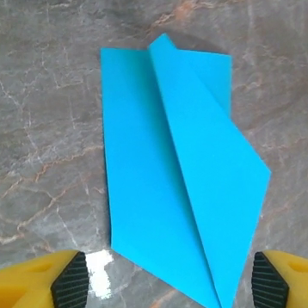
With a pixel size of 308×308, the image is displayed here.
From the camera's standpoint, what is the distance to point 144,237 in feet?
0.633

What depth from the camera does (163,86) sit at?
0.527 feet

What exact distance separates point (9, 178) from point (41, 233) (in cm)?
3.0

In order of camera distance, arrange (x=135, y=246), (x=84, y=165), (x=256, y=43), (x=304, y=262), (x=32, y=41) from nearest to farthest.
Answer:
(x=304, y=262)
(x=32, y=41)
(x=84, y=165)
(x=135, y=246)
(x=256, y=43)

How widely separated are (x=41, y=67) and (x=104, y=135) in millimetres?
44

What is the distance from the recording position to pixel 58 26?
0.481 ft

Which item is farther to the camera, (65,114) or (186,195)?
(186,195)

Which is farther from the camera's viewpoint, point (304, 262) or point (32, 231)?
point (32, 231)

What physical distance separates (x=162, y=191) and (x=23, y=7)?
11.5 centimetres

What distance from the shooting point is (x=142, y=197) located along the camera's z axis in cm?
18.8

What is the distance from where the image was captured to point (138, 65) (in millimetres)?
174

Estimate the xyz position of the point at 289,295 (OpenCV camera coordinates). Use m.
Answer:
(0.027, 0.029, 0.068)

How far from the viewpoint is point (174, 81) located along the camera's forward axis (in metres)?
0.158

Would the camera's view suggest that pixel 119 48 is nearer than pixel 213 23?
Yes

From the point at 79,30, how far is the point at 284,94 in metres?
0.178

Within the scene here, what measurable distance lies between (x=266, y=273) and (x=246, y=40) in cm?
18.2

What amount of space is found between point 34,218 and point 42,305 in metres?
0.094

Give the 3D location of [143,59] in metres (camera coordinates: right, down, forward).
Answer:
(-0.005, -0.049, 0.176)

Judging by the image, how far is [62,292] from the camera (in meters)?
0.077

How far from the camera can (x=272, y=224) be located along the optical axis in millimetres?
282

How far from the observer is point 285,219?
295 mm

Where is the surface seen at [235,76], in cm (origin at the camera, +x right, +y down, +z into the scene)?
(5.6, -5.3, 22.5)

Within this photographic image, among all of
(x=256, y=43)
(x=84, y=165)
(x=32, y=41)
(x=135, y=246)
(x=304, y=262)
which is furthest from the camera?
(x=256, y=43)
